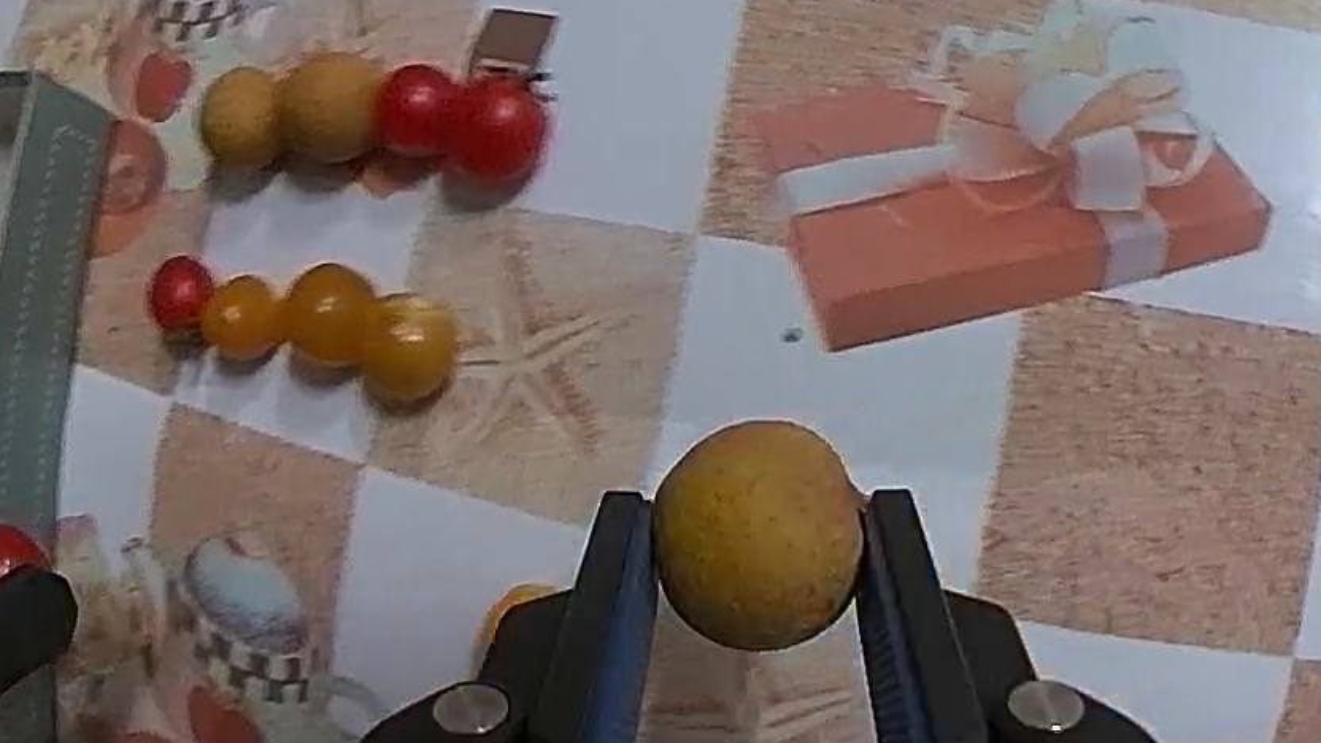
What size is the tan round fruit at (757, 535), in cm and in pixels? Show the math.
True size ~ 2.8 cm
Endpoints: (757, 421), (757, 650)
Size in pixels = 650 - 421 = 229 px
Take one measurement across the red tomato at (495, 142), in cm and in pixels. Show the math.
True size ~ 2.2 cm
Endpoints: (482, 181), (516, 80)
Size in pixels = sqrt((516 - 482)**2 + (181 - 80)**2) = 107 px
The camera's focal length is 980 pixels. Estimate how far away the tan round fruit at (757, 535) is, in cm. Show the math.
Depth = focal length * true size / size in pixels = 980 * 2.8 / 229 = 12.0 cm
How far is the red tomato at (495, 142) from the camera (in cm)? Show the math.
Depth = focal length * true size / size in pixels = 980 * 2.2 / 107 = 20.1 cm
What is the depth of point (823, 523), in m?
0.111
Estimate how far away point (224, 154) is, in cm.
21.1
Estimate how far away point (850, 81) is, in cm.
19.9
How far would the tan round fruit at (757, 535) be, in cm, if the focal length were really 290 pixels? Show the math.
Depth = focal length * true size / size in pixels = 290 * 2.8 / 229 = 3.5 cm
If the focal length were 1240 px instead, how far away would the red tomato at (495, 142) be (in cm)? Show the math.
Depth = focal length * true size / size in pixels = 1240 * 2.2 / 107 = 25.5 cm
